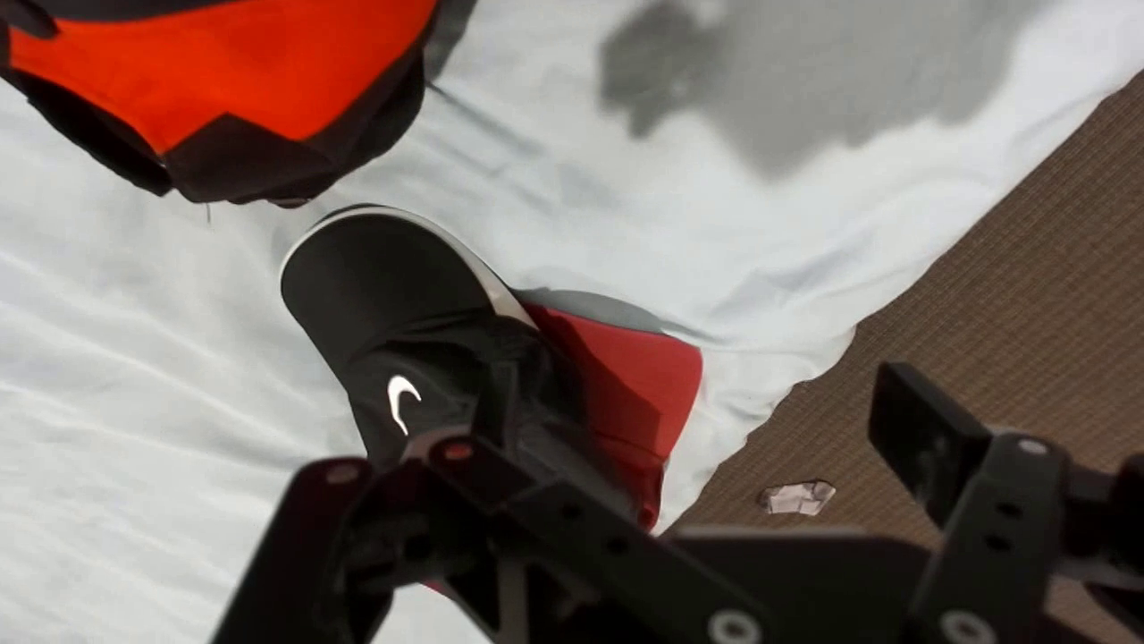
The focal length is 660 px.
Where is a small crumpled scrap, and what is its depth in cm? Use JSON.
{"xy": [798, 498], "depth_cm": 156.1}
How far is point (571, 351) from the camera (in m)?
0.358
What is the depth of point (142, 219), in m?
0.372
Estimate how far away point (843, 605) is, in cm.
8.3
